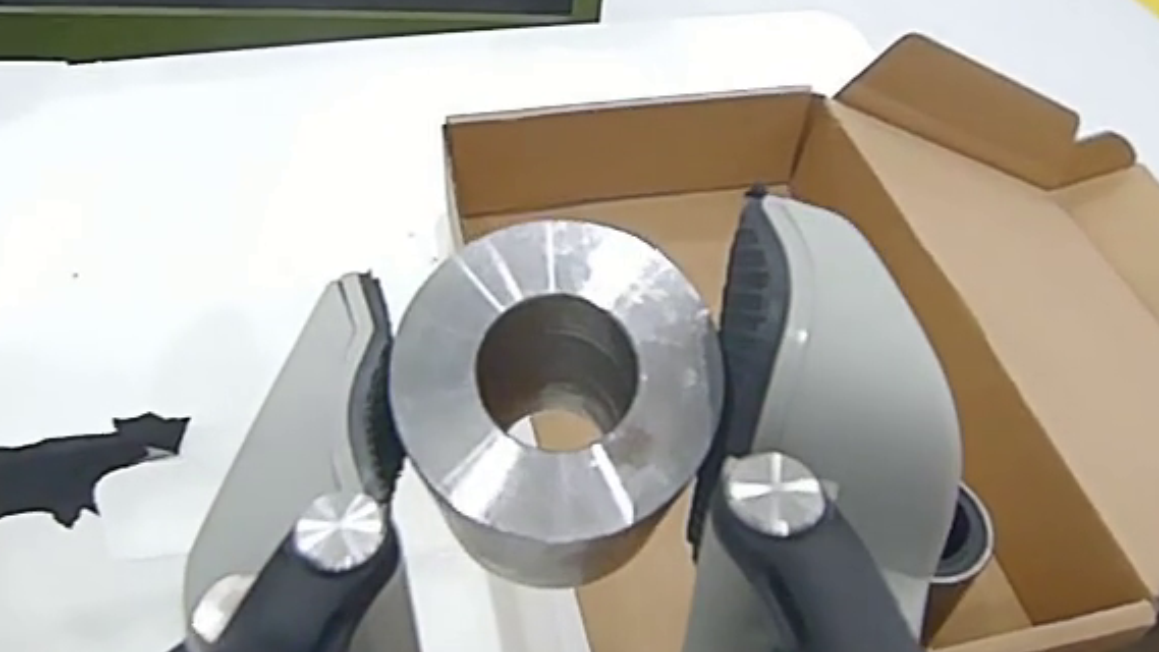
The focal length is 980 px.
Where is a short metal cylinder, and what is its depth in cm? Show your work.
Pixel: (565, 322)
Edges: (440, 505), (677, 269)
Size in the image = sqrt((677 - 440)^2 + (505 - 269)^2) = 334 px
True size: about 3.8 cm
Depth = focal length * true size / size in the image = 980 * 3.8 / 334 = 11.1 cm
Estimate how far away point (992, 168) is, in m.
0.593
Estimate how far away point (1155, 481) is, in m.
0.394
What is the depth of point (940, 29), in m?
1.915
